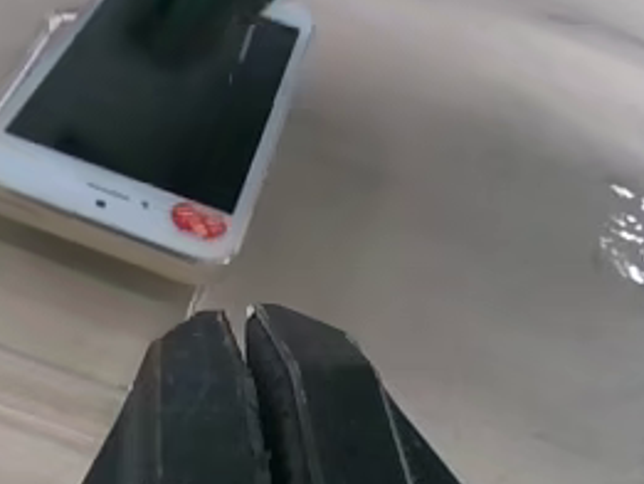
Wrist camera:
How far from the point at (531, 371) is the point at (287, 67)?
a) 4.0 in
b) 2.3 in
Answer:
a)
how far away is the point at (504, 141) from the point at (339, 383)
a) 9.1 in
b) 4.6 in
Answer:
a)
I want the one farther from the camera, the point at (519, 282) or the point at (339, 383).
a) the point at (339, 383)
b) the point at (519, 282)
Answer:
b)
Estimate how far from the lens the point at (511, 243) is.
a) 10.1 in
b) 5.1 in
Answer:
a)
The point at (440, 225) — depth?
a) 18.8 in
b) 5.1 in
c) 9.8 in
d) 2.6 in
Answer:
c)
Give me the range from the camera to the point at (504, 141).
a) 21.8 in
b) 11.7 in
Answer:
b)
How much farther than the point at (531, 371) is the point at (287, 67) from the camera?
a) 1.6 in
b) 0.8 in
Answer:
a)
